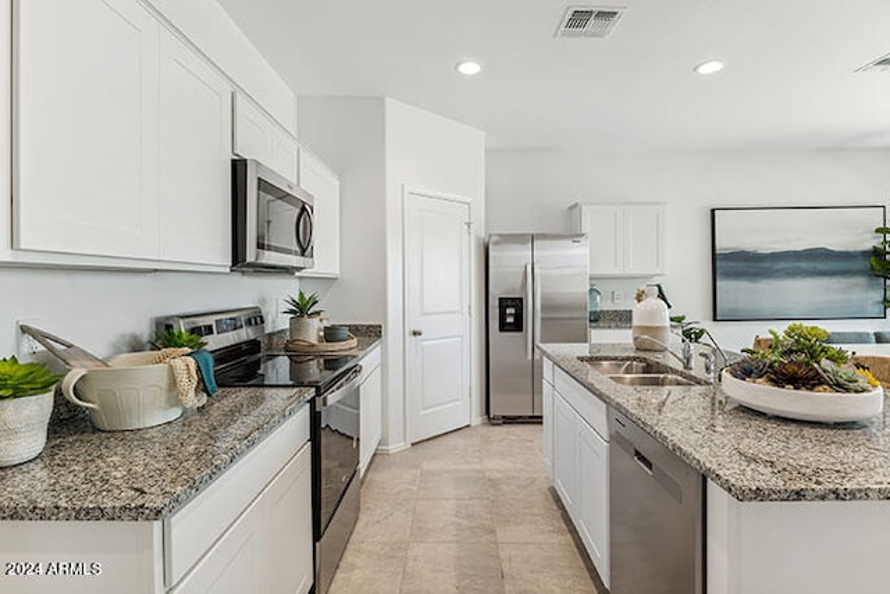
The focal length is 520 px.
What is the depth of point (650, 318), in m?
2.807
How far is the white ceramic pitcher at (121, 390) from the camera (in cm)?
136.8
